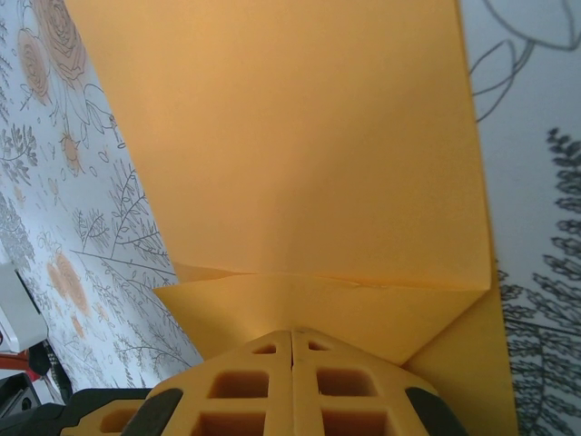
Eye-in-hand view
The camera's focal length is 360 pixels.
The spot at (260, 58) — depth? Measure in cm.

7.0 cm

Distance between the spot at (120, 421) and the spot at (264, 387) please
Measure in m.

0.073 m

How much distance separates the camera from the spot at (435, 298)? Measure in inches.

2.4 in

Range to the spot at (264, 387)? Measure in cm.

7.3 cm

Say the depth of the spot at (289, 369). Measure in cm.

7.1 cm

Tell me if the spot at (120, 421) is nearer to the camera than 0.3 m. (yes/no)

Yes

